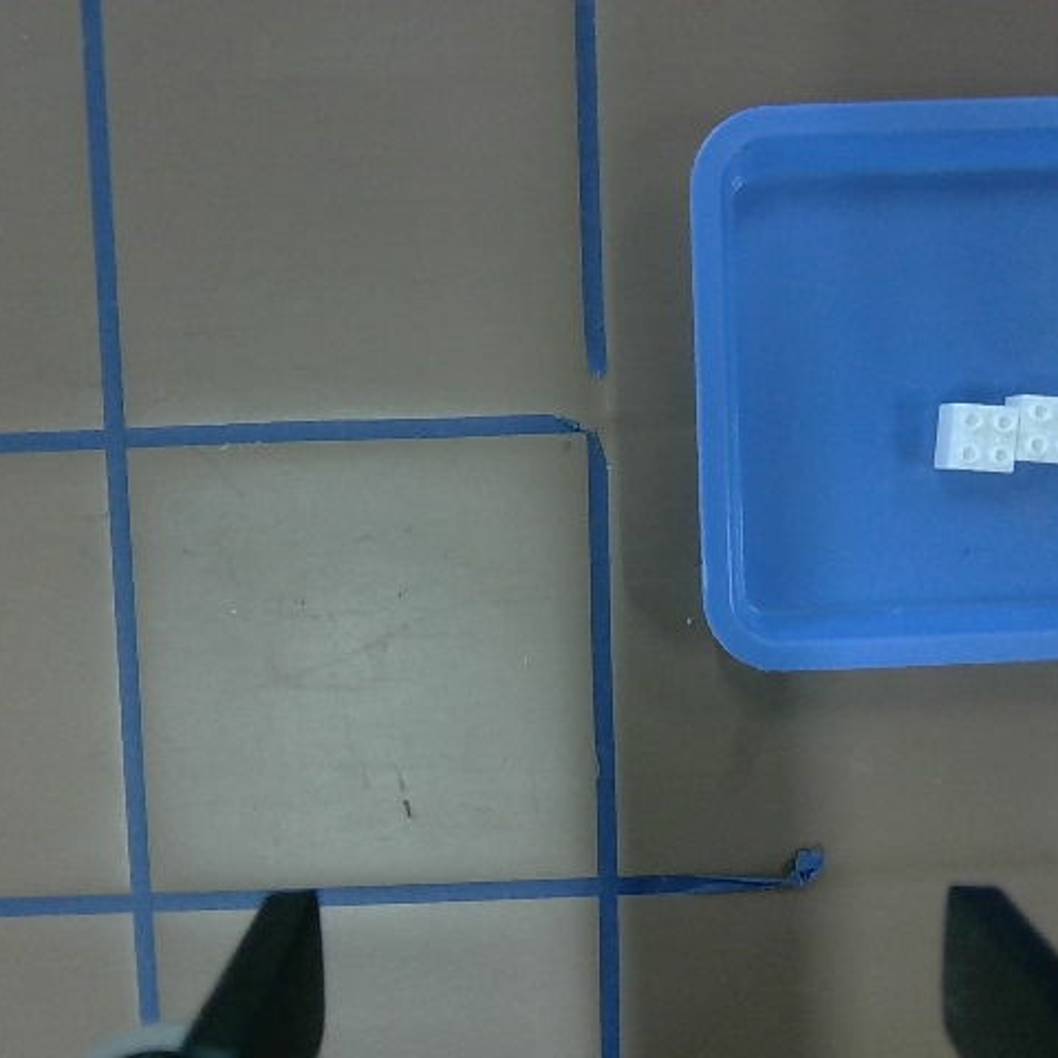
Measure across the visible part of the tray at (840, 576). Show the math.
Actual span: about 26.7 cm
Edge pixels: (972, 99), (989, 663)
Span in pixels = sqrt((989 - 972)^2 + (663 - 99)^2) = 564 px
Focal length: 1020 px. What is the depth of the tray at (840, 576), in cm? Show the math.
Depth = focal length * actual span / span in pixels = 1020 * 26.7 / 564 = 48.3 cm
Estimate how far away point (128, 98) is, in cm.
49.9
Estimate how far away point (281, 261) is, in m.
0.51
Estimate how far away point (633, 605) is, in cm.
52.0
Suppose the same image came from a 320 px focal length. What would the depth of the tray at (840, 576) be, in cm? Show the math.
Depth = focal length * actual span / span in pixels = 320 * 26.7 / 564 = 15.1 cm
